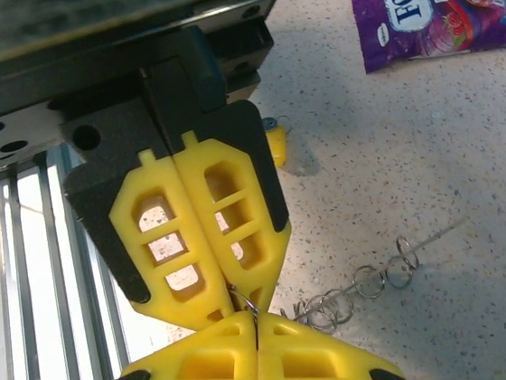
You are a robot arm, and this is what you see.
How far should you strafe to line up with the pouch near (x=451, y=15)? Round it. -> Right by 17 cm
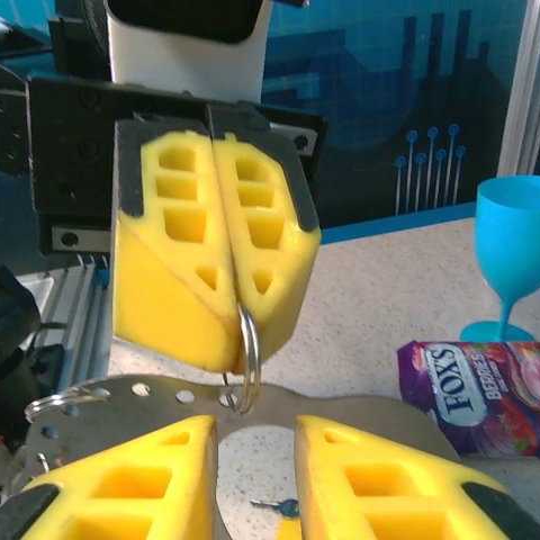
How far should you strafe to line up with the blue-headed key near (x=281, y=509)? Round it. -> Right by 2 cm
